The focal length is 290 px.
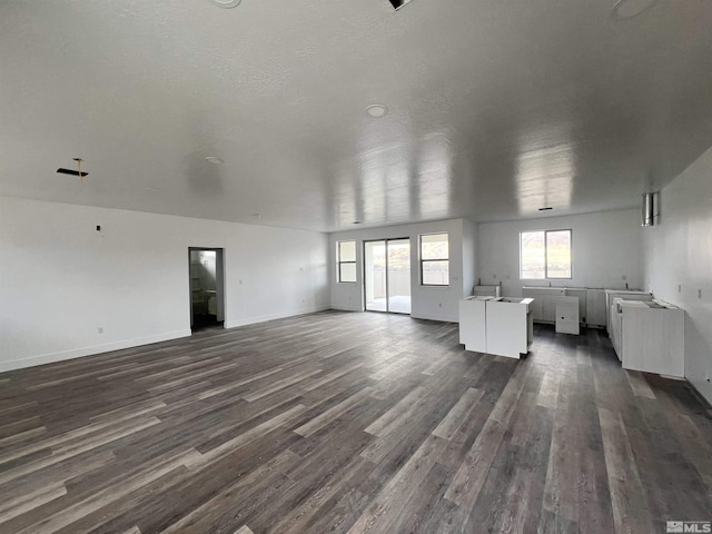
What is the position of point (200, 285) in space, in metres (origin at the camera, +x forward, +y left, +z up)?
(9.55, 5.09, -0.60)

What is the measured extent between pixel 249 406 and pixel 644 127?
15.4ft

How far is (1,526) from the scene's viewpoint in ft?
5.79

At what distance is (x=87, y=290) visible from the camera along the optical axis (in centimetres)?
534

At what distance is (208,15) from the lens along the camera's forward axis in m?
1.35

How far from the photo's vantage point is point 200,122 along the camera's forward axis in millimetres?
2383

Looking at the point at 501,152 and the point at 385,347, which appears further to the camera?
the point at 385,347

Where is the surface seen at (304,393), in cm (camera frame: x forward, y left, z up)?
(354, 63, -154)

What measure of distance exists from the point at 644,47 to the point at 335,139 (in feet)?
6.85

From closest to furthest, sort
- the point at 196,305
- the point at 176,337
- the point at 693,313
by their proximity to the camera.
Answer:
1. the point at 693,313
2. the point at 176,337
3. the point at 196,305

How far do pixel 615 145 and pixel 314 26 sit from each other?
3.21m

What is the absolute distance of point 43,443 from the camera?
104 inches

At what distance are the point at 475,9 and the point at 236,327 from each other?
764cm

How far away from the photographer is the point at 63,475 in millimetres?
2229

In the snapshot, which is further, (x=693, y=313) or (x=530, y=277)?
(x=530, y=277)

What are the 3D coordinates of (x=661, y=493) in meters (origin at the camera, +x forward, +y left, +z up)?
(1.91, -2.01, -1.49)

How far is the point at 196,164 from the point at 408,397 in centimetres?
362

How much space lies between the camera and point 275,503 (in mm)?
1895

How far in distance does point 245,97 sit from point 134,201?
4.38 meters

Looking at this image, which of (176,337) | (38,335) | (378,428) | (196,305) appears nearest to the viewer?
(378,428)

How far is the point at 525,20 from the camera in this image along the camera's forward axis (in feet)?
4.59

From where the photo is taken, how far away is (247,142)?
2.77m

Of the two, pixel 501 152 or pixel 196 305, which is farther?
pixel 196 305
